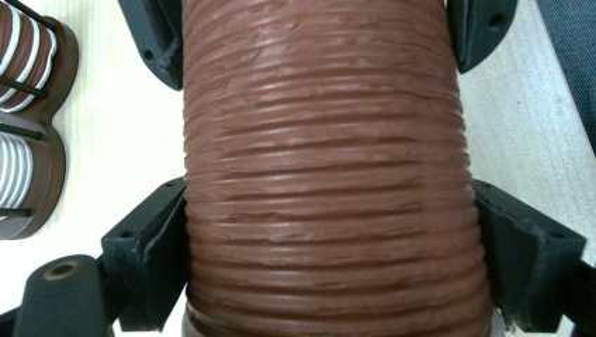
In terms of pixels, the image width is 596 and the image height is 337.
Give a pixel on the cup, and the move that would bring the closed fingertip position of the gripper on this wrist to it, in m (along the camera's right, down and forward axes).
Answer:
(324, 153), offset (-0.005, -0.010, -0.060)

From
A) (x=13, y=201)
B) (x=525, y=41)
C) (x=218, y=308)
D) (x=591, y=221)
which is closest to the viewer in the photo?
(x=218, y=308)

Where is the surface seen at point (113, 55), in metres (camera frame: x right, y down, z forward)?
(-0.158, -0.097, 0.259)

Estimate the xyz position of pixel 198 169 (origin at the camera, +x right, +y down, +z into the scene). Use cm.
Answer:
(-2.2, 0.0, 6.8)

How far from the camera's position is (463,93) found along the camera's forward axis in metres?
0.157

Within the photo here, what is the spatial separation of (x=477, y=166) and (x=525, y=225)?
0.323 ft

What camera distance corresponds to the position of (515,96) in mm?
149

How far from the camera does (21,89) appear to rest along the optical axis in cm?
24.5

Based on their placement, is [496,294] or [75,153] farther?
[75,153]

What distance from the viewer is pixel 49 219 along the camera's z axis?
0.252 m

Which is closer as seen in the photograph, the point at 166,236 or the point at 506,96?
the point at 166,236

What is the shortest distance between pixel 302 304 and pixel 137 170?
21.4 centimetres

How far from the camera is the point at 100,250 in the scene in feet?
0.742

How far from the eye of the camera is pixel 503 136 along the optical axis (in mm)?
147

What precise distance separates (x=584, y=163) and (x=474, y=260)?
0.387ft

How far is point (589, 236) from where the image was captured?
0.425 feet

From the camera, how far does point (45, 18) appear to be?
0.893ft

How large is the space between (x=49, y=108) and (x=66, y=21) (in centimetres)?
9.3
